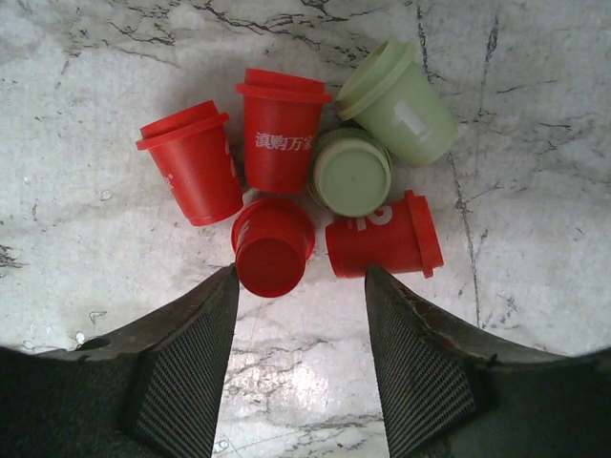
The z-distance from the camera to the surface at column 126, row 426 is 0.06 metres.
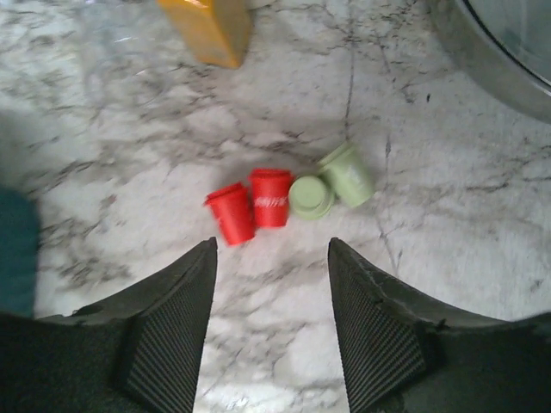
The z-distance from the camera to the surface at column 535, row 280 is 0.25 metres.
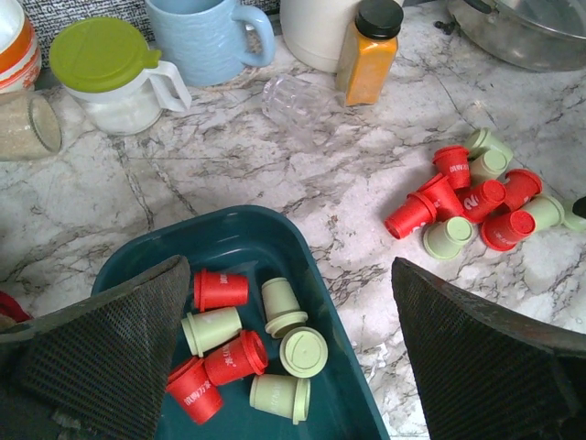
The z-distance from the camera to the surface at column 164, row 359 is 0.12 metres.
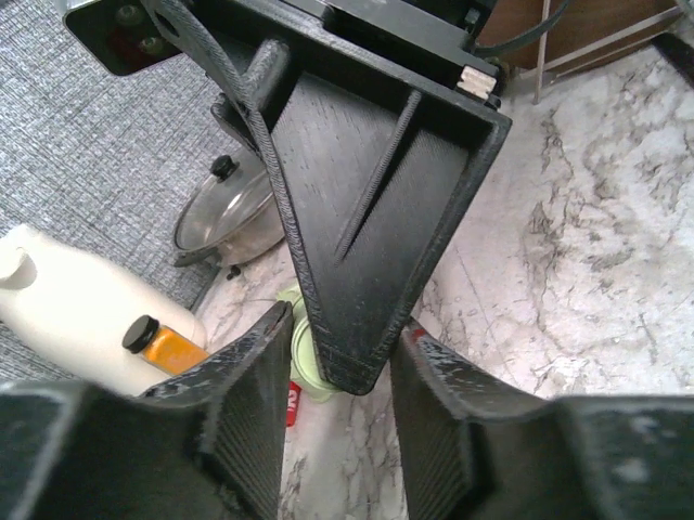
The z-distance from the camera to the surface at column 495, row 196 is 0.43 metres.
